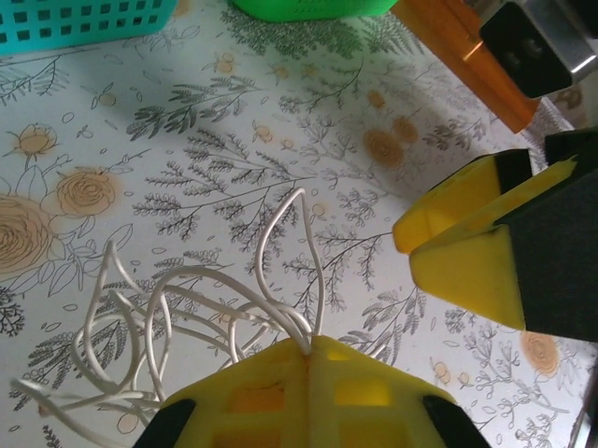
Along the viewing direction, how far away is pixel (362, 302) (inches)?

9.2

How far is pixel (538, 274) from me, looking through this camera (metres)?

0.107

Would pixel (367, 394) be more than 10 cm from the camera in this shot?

no

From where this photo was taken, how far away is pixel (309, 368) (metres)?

0.075

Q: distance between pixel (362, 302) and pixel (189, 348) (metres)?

0.109

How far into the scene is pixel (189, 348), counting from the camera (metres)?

0.181

